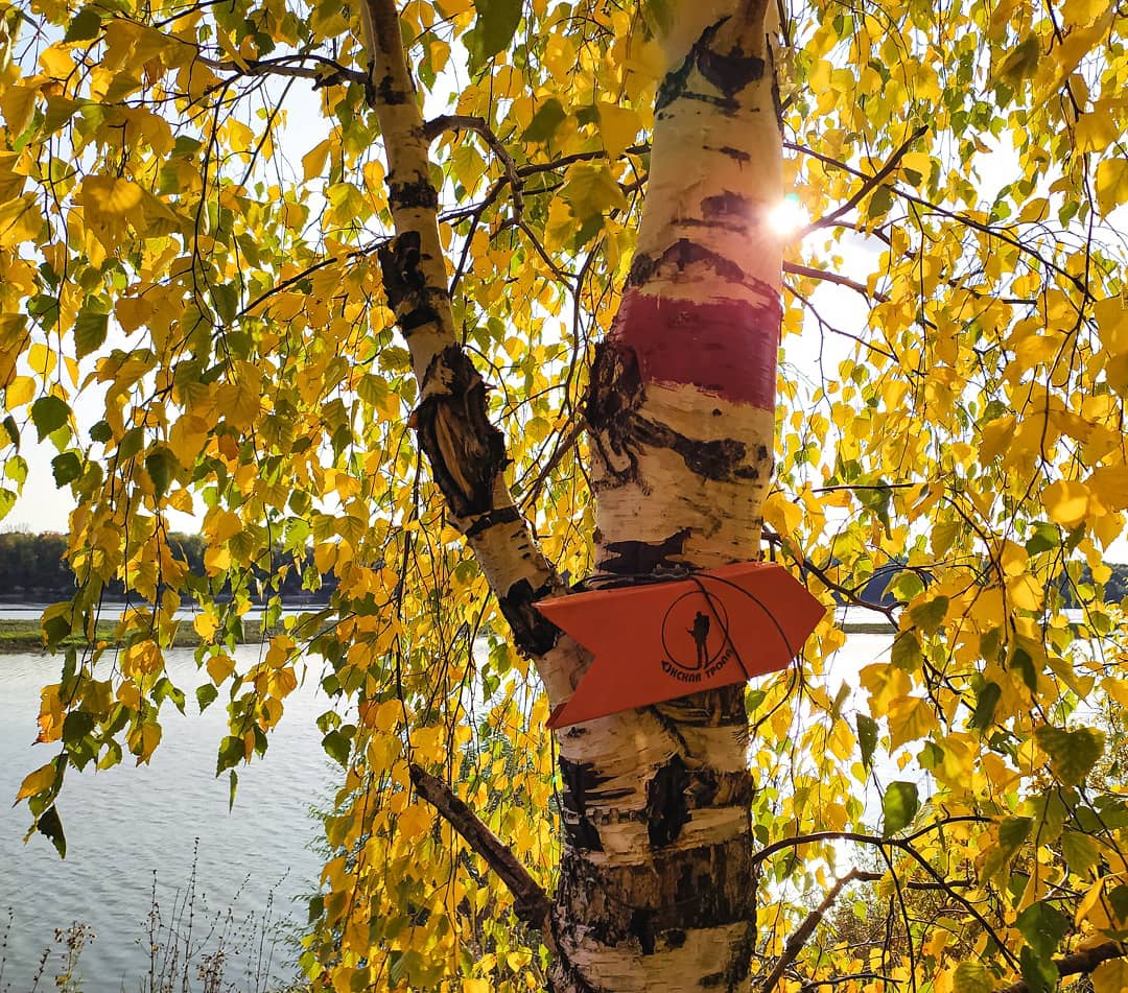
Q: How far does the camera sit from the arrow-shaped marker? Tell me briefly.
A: 35.7 inches, roughly.
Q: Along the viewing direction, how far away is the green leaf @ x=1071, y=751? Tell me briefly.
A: The camera is 36.5 inches from the green leaf @ x=1071, y=751.
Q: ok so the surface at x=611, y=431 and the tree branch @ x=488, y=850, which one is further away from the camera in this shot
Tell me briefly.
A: The tree branch @ x=488, y=850 lies farther out.
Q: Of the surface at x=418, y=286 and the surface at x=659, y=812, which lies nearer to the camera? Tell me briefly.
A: The surface at x=659, y=812 is in front.
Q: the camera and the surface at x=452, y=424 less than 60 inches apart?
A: yes
